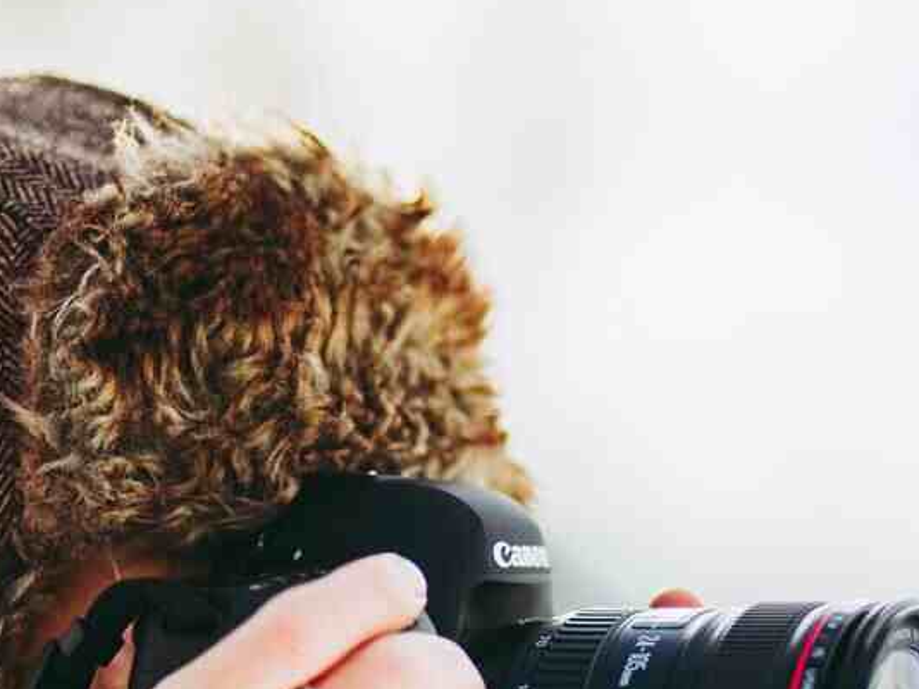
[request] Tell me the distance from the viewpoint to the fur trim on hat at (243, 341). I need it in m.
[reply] Roughly 0.550 metres
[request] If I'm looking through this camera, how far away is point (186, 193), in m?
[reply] Roughly 0.549 metres
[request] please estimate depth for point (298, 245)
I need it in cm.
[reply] Roughly 56.3 centimetres
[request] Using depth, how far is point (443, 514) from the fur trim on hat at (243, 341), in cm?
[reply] Roughly 6.4 centimetres
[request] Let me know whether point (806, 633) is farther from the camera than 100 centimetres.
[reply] No
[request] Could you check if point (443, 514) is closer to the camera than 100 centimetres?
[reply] Yes
